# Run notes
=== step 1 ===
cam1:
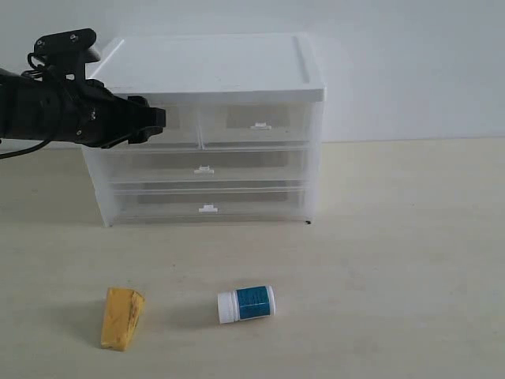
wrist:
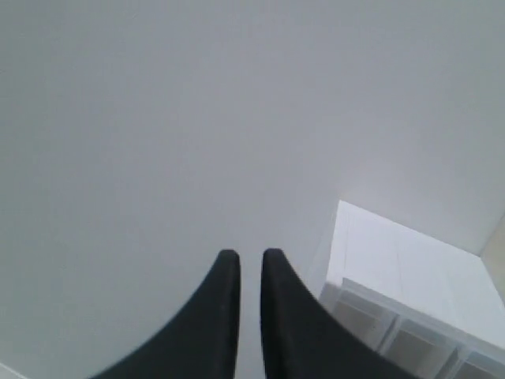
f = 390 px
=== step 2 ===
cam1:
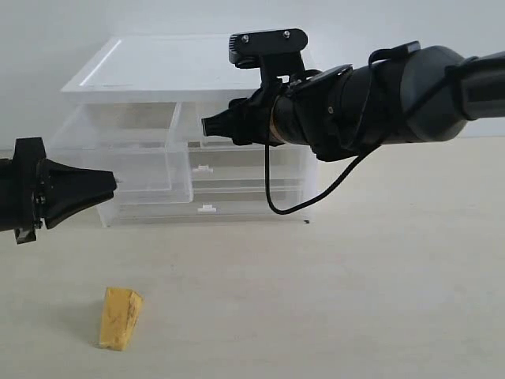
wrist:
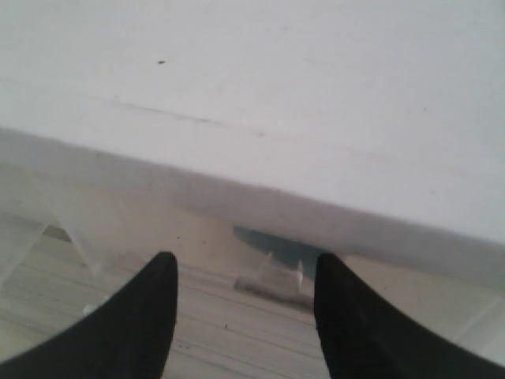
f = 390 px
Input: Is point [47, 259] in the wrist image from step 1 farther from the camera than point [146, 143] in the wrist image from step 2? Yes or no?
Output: Yes.
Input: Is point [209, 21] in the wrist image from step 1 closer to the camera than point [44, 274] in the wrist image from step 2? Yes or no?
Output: No.
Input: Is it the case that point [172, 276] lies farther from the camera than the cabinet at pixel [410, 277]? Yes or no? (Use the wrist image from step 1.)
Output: Yes.
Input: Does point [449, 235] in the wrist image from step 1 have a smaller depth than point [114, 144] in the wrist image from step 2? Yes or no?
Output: No.
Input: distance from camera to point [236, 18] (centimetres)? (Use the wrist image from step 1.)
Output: 64.0
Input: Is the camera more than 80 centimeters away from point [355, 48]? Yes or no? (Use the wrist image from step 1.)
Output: No.
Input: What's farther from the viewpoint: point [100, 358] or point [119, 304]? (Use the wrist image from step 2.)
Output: point [119, 304]
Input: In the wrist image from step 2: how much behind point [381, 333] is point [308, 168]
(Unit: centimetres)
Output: 2.1
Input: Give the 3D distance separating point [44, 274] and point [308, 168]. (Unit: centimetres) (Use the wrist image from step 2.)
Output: 31.5
